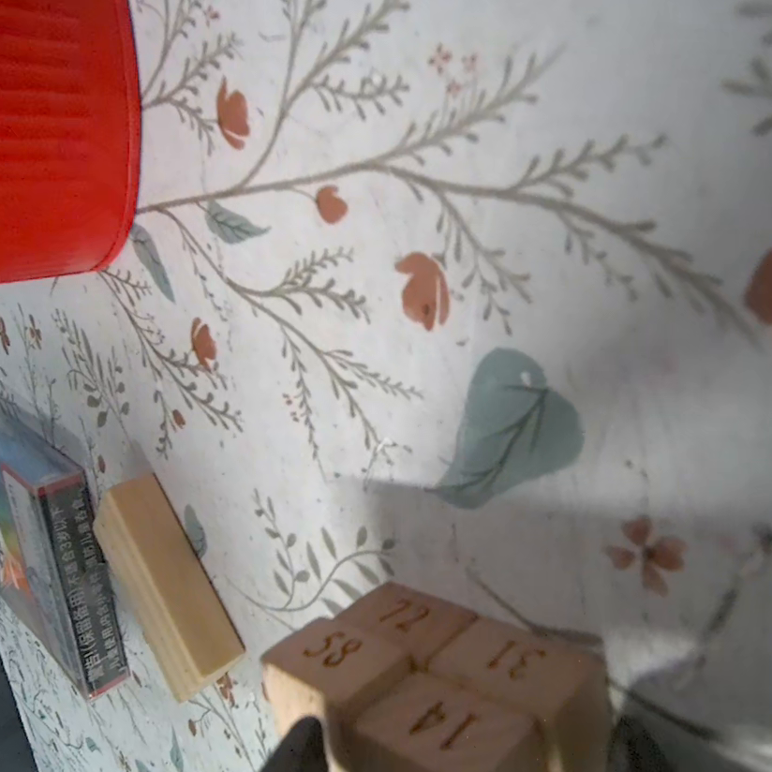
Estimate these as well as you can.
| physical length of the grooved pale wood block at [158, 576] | 5.9 centimeters |
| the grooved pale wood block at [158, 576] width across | 2.4 centimeters |
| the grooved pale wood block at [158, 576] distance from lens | 18.0 centimeters |
